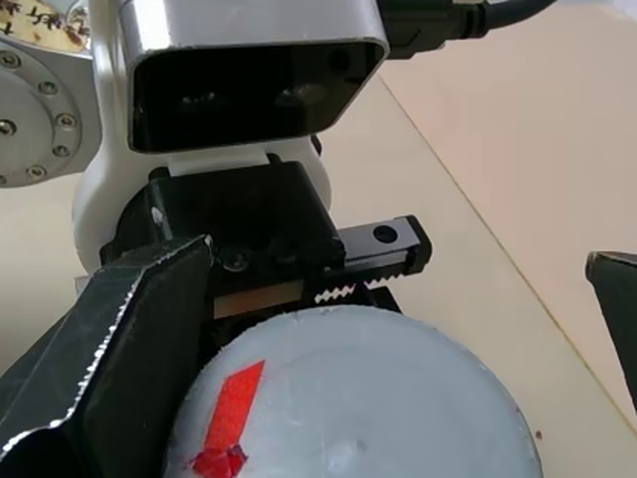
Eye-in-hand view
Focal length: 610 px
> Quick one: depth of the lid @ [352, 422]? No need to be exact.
approx. 7 centimetres
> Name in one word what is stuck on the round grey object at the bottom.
Tape
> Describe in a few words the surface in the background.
A plain, pale beige surface
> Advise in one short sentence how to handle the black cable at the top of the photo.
Keep it slack and clear of moving parts so it isn't pulled loose.
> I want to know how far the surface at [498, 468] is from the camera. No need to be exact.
approx. 7 centimetres
